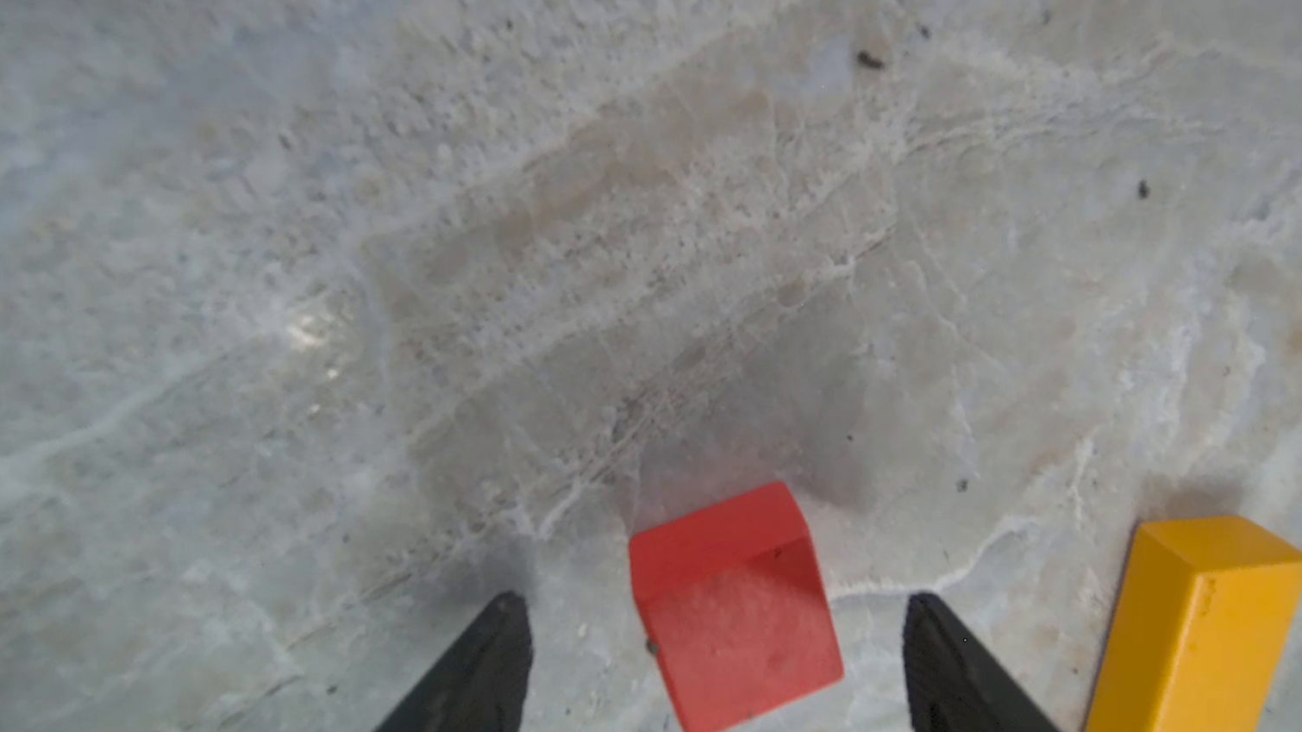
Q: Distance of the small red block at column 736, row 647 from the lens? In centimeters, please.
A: 9.5
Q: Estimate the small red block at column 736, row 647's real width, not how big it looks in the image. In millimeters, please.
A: 29
